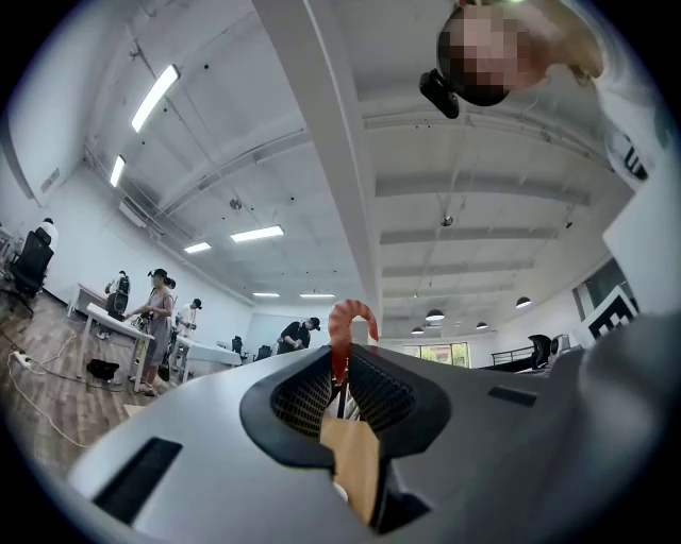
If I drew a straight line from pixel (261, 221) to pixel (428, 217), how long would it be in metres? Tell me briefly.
About 3.88 meters, straight-line.
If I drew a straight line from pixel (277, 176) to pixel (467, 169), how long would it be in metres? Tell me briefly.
About 3.38 meters, straight-line.
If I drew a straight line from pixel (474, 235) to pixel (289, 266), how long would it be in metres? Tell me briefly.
About 5.51 meters, straight-line.
